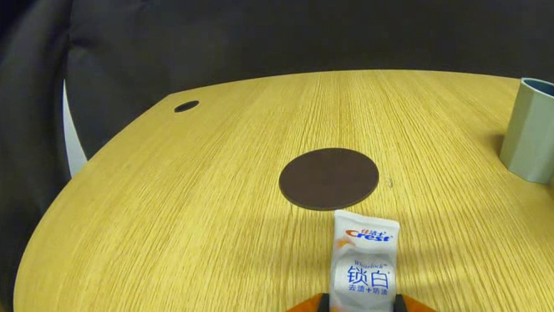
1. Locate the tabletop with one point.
column 162, row 237
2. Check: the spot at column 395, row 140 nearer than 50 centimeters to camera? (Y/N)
Y.
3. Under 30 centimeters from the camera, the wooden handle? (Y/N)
This photo doesn't show any wooden handle.
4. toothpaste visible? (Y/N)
Y.
